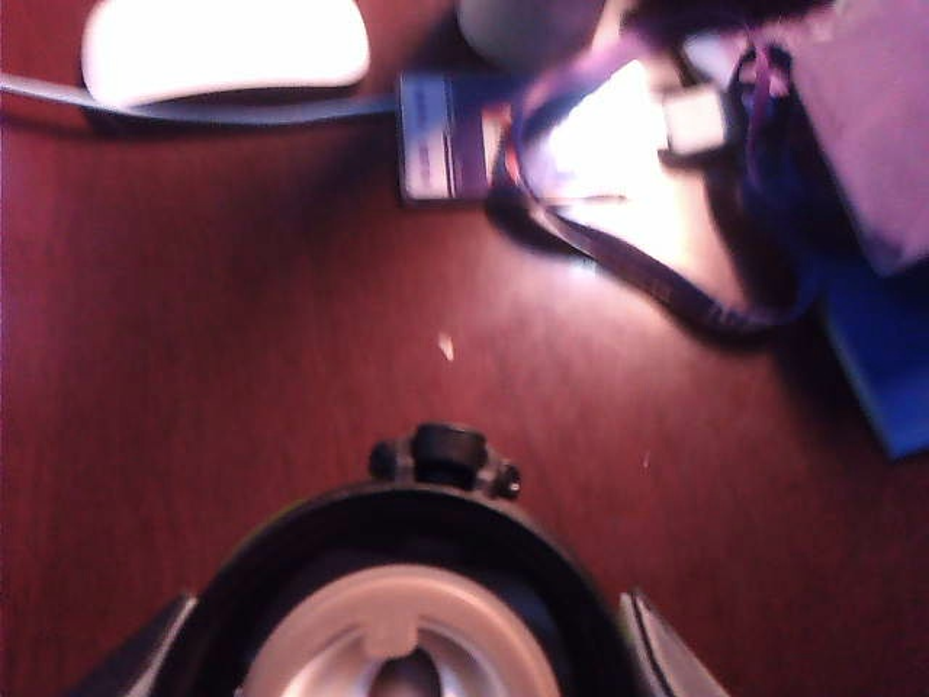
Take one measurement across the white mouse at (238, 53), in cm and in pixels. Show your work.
True size ≈ 11.6 cm
Opposite edges: (83, 53), (367, 53)
Size in the image = 367 - 83 = 284 px
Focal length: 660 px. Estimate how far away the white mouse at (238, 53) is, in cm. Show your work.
Depth = focal length * true size / size in the image = 660 * 11.6 / 284 = 27.0 cm
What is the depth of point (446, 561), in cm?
8.9
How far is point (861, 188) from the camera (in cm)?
24.2
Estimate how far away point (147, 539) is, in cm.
21.4
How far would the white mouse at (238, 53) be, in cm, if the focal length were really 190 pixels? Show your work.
Depth = focal length * true size / size in the image = 190 * 11.6 / 284 = 7.8 cm
